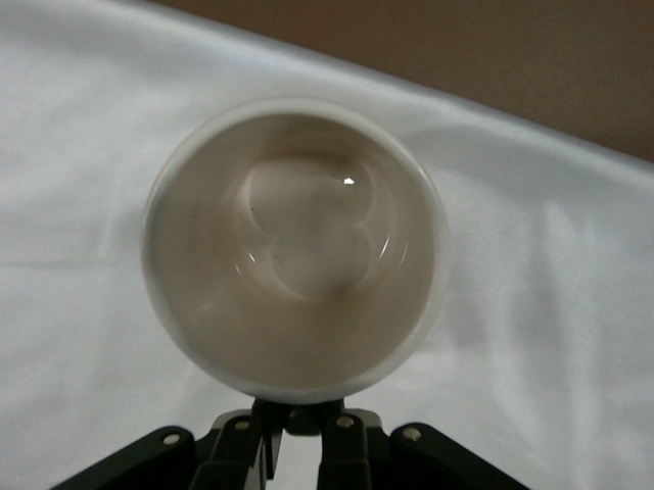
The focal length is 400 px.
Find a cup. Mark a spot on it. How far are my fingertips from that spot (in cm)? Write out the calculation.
Where the fingertips would meet: at (303, 390), depth ≈ 16.4 cm
Cup: at (296, 235), depth ≈ 19.9 cm
Forward = object depth − fingertip depth = 19.9 − 16.4 = 3.5 cm
Right of the fingertips ≈ -0.6 cm
Down from the fingertips ≈ -6.5 cm
Distance = √(forward² + right² + down²) = √(3.5² + (-0.6)² + (-6.5)²) = 7.4 cm
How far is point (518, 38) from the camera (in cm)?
20.0
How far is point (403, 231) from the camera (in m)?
0.201
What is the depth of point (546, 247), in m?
0.215
